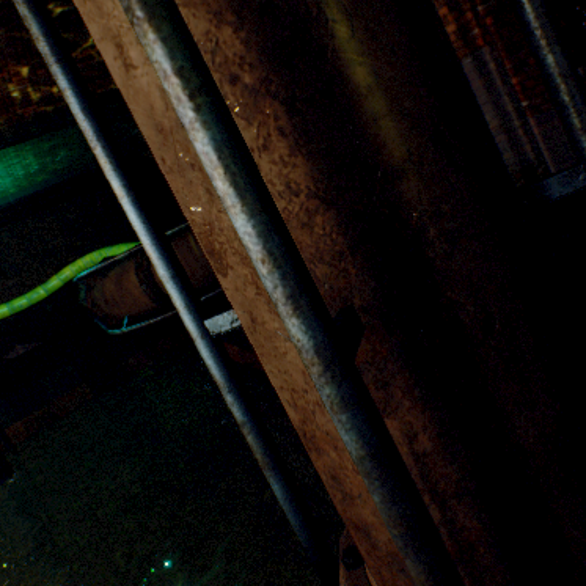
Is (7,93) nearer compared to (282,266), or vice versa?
(282,266)

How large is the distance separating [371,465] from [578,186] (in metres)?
1.06

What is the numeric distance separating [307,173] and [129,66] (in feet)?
1.94

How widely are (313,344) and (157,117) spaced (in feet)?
2.57

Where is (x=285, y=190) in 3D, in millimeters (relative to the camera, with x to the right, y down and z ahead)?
(-16, -260, 1221)

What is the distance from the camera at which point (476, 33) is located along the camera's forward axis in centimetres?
467

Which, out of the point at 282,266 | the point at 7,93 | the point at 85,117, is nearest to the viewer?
the point at 282,266

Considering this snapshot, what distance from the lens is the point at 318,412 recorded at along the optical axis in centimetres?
150

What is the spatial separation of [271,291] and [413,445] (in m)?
0.65

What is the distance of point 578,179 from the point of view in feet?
4.80

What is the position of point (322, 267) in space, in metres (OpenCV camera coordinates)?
(0.08, -0.07, 1.27)

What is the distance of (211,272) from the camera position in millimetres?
7539

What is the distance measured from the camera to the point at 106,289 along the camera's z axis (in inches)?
322

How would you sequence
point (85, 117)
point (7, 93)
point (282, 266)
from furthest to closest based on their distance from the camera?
1. point (7, 93)
2. point (85, 117)
3. point (282, 266)

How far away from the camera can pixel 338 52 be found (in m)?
1.14

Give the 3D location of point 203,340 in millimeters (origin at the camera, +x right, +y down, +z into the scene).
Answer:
(-340, 163, 2022)

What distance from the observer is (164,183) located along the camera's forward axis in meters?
18.0

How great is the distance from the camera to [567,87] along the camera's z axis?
1.35 m

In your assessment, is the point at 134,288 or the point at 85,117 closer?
the point at 85,117

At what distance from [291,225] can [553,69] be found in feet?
2.97

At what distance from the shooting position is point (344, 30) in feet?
3.71

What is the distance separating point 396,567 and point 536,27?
64.7 inches
